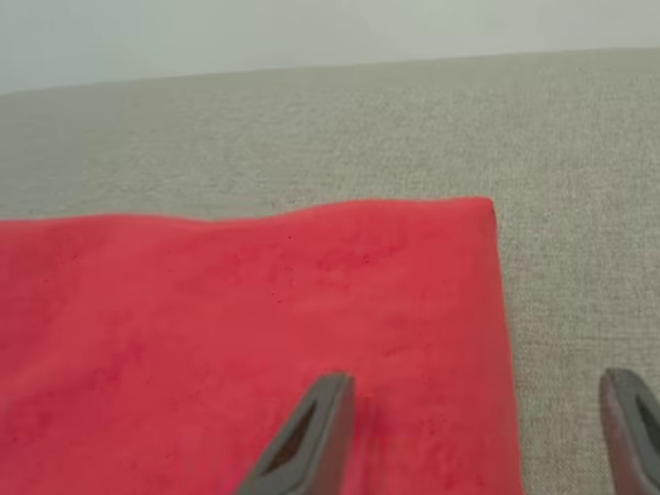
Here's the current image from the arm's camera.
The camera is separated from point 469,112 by 30.3 centimetres.
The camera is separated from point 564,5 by 49.9 centimetres.
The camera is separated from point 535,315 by 18.0 centimetres.
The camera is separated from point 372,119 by 31.8 centimetres.
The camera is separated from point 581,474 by 13.6 centimetres.
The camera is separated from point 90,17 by 64.5 centimetres.
